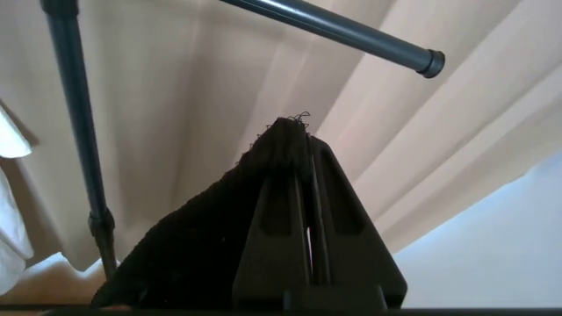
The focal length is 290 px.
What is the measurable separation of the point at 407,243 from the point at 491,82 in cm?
77.5

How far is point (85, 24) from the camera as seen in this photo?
417 mm

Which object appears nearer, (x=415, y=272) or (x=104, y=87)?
(x=104, y=87)

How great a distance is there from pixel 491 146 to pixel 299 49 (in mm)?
604

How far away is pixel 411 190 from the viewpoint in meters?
0.877

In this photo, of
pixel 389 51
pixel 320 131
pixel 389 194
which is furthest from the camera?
pixel 389 194

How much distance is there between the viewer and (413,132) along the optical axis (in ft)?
2.239

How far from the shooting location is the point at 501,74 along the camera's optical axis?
0.573m

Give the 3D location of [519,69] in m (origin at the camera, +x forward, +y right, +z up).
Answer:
(0.570, 0.487, 0.178)

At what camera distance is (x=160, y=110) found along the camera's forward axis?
22.71 inches

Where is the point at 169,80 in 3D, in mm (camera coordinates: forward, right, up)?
(528, -201, 143)

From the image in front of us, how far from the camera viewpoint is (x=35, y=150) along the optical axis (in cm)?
59.1

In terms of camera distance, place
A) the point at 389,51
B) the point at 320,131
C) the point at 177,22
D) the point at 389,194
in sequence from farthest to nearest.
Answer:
the point at 389,194
the point at 320,131
the point at 177,22
the point at 389,51

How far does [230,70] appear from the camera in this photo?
0.526 metres

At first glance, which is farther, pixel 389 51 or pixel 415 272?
pixel 415 272

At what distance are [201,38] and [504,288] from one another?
1.025 m

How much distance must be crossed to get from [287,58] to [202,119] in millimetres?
232

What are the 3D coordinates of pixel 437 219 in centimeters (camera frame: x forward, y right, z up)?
(103.4, 58.0, -22.3)

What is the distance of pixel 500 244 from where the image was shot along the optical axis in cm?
83.7

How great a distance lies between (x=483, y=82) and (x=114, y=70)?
70.7 centimetres

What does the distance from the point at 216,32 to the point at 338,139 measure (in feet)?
1.176

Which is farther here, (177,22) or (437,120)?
(437,120)

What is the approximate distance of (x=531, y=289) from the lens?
2.470ft
